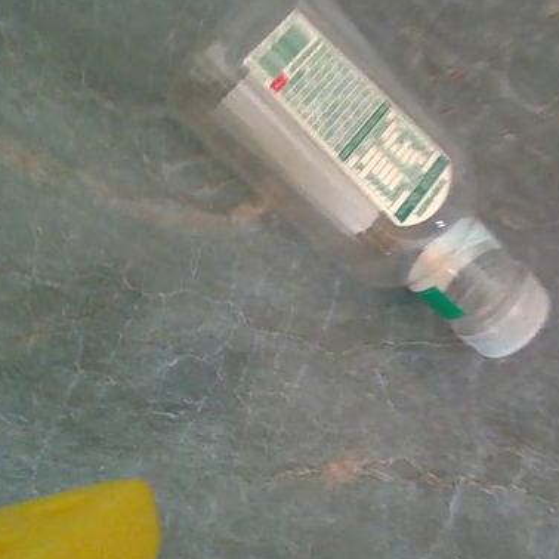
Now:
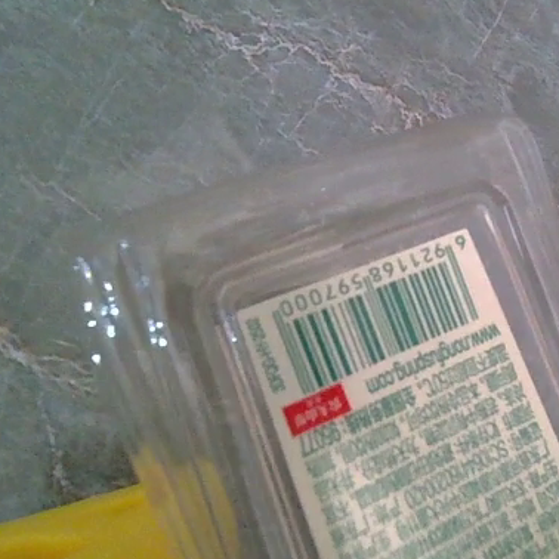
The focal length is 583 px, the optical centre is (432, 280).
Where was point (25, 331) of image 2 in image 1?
[107, 94]
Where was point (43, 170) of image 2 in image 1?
[87, 13]
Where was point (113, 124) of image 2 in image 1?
out of view
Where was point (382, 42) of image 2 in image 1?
out of view
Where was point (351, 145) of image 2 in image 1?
out of view
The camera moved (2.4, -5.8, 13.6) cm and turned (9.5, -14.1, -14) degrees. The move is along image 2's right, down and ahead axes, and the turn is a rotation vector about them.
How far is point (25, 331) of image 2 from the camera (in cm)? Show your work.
Same point in image 1: (107, 94)
Lens distortion: small
Corrected for the turn = (107, 94) rotated by (-9.5, 14.1, 14) degrees = (319, 160)
Disparity in x = 319 - 25 = 294 px
Pixels from centre = 319 - 432 = -113 px
Depth = (focal length × move right - pixels from centre × move ahead) / disparity = (583 × 2.4 - (-113) × 13.6) / 294 = (1399.2 - (-1536.8)) / 294 = 2936 / 294 = 10.0 cm
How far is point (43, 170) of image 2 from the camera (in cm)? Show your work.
Same point in image 1: (87, 13)
Lens distortion: small
Corrected for the turn = (87, 13) rotated by (-9.5, 14.1, 14) degrees = (323, 93)
Disparity in x = 323 - 43 = 280 px
Pixels from centre = 323 - 432 = -109 px
Depth = (focal length × move right - pixels from centre × move ahead) / disparity = (583 × 2.4 - (-109) × 13.6) / 280 = (1399.2 - (-1482.4)) / 280 = 2881.6 / 280 = 10.3 cm
